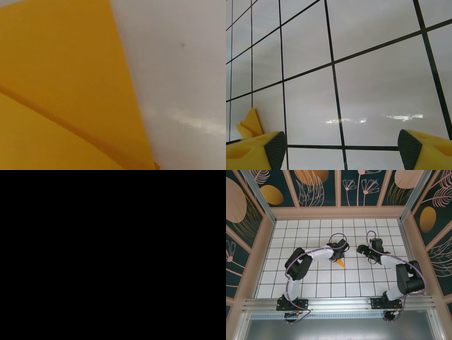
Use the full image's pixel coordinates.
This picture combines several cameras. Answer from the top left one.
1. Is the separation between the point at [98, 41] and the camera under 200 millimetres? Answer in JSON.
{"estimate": true}
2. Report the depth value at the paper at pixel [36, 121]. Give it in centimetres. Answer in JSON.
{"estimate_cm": 10.0}
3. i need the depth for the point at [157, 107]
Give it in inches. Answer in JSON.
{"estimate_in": 4.1}
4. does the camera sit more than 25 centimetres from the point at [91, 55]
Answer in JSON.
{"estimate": false}
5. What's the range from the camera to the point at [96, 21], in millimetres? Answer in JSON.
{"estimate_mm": 102}
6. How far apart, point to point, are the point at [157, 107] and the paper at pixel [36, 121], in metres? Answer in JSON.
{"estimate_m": 0.037}
